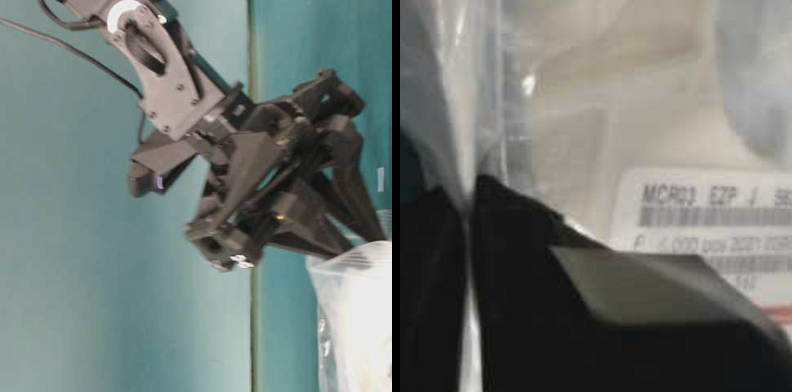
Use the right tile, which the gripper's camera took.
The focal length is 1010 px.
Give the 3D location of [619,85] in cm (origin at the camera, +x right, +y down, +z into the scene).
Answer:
(0.4, -2.0, 18.4)

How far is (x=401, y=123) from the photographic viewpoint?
16.5cm

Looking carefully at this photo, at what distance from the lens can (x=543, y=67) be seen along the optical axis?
6.94 inches

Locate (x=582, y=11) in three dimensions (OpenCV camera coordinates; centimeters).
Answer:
(-0.2, -3.2, 17.8)

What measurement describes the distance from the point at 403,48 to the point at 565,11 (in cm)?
3.0

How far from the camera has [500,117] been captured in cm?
17.4

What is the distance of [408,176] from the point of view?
6.50 inches

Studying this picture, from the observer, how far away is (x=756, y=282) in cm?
21.3

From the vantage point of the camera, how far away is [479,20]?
6.56 inches

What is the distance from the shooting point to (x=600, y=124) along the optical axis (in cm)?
18.4

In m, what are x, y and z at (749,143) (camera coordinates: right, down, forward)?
(0.030, -0.010, 0.202)

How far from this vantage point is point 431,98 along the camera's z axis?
0.16m

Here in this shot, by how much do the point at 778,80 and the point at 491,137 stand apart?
62 millimetres

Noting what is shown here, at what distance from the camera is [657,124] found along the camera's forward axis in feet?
0.62
